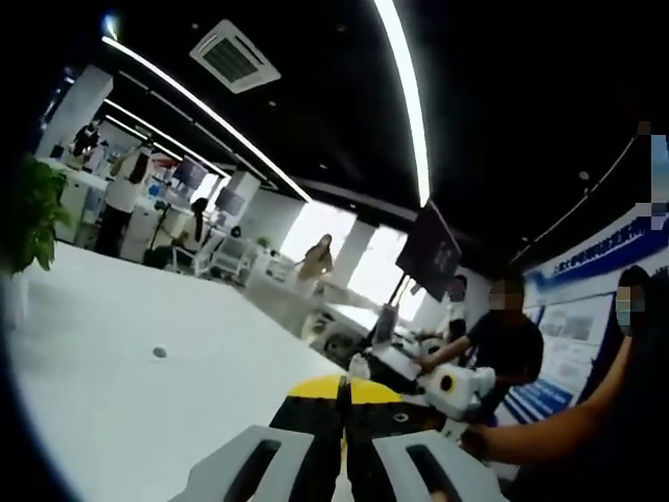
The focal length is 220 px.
Which of the spot at (279, 258) or the spot at (385, 244) is the shorter distance from the camera?
A. the spot at (385, 244)
B. the spot at (279, 258)
B.
From where the camera sits, does the spot at (302, 210) lie nearer than the spot at (524, 267)?
A. Yes
B. No
B.
Identify the one closer to the camera: the spot at (444, 272) or the spot at (264, 170).
A. the spot at (444, 272)
B. the spot at (264, 170)
A.
